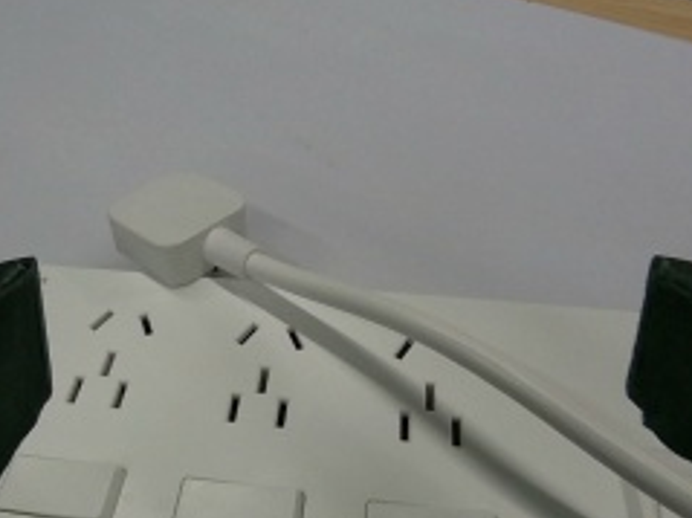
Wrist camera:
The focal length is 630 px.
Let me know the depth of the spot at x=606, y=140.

27.5 centimeters

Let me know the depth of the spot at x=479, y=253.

23.2 centimeters

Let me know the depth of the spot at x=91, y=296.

18.3 centimeters

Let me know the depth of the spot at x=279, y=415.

16.1 centimeters

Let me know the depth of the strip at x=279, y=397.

16.4 centimeters

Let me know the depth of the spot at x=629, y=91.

29.9 centimeters

